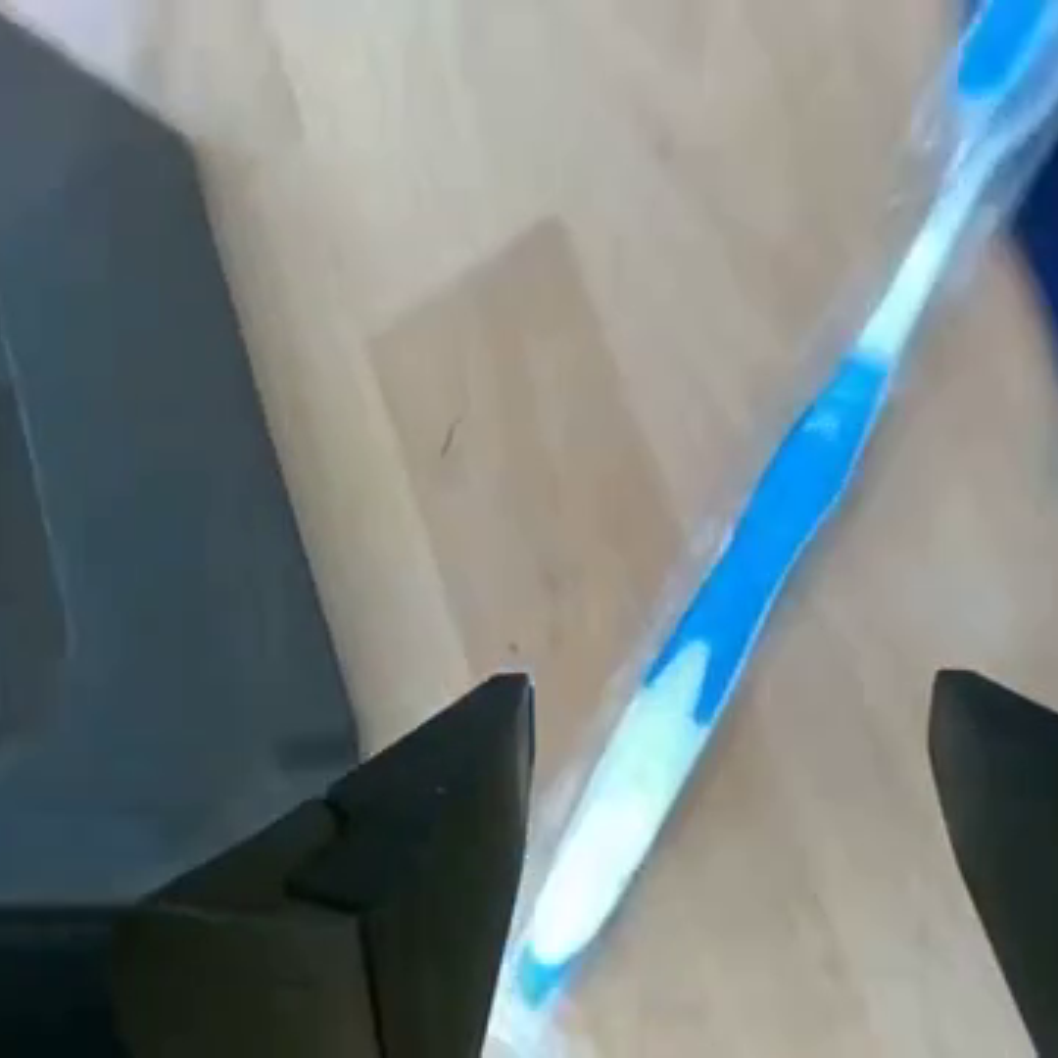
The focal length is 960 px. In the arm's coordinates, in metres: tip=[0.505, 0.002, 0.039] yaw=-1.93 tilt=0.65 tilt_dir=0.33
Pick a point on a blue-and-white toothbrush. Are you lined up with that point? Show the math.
Blue-and-white toothbrush: pixel (774, 562)
Where the gripper would land if it went straight down: (812, 696)
Offset right in the picture ≈ -0.006 m
Offset up in the picture ≈ 0.020 m
Picture right, in the arm's axes = (cos(yaw), sin(yaw)) = (cos(-1.93), sin(-1.93)) = (-0.352, -0.936)
Picture up, in the arm's axes = (-sin(yaw), cos(yaw)) = (0.936, -0.352)
Move = offset right × picture right + offset up × picture up = -0.006 × (-0.352, -0.936) + 0.020 × (0.936, -0.352) = (0.021, -0.001) m
New position = tip + move = (0.505, 0.002) + (0.021, -0.001) = (0.526, 0.001) m
Distance to move = √(0.021² + (-0.001)²) = 0.021 m
Lined up (within 0.02 m)? 0.021 ≥ 0.02, so no
